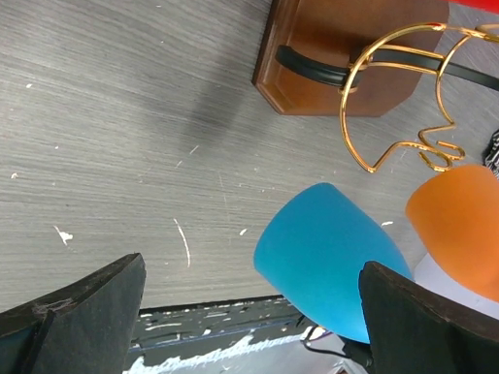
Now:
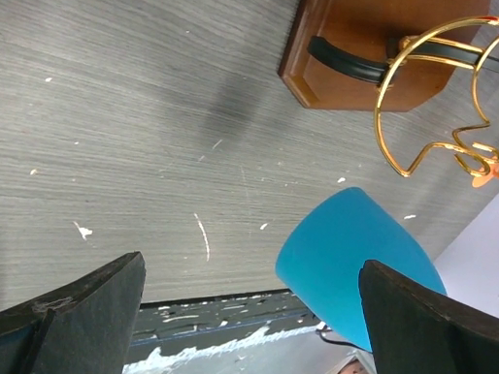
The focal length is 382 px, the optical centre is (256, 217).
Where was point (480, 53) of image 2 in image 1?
[441, 59]
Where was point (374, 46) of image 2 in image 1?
[340, 55]
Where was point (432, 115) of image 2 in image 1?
[401, 123]
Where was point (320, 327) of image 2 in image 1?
[304, 336]
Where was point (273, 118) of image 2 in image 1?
[247, 125]
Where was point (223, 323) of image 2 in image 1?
[206, 331]
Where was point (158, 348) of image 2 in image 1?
[141, 357]
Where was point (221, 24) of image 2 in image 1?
[194, 35]
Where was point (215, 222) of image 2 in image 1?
[194, 227]
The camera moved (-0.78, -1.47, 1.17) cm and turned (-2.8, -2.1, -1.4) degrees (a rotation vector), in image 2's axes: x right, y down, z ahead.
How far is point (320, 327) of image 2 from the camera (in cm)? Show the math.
Match in image 1: (304, 336)
Lens distortion: small
Corrected for the turn = (304, 336) rotated by (2.8, 2.1, 1.4) degrees = (315, 318)
Shift in y = 318 − 327 = -9 px, too small to triangulate
Depth ≈ 74.3 cm
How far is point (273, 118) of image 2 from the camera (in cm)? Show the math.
Match in image 1: (247, 125)
Lens distortion: small
Corrected for the turn = (247, 125) rotated by (2.8, 2.1, 1.4) degrees = (263, 105)
Shift in y = 105 − 118 = -13 px
Pixels from centre = 105 − 217 = -112 px
Depth = (focal length × move down − pixels from centre × move ahead) ÷ shift = (382 × (-1.47) − (-112) × 1.17) ÷ (-13) = (-561.54 − (-131.04)) ÷ (-13) = -430.5 ÷ (-13) = 33.1 cm
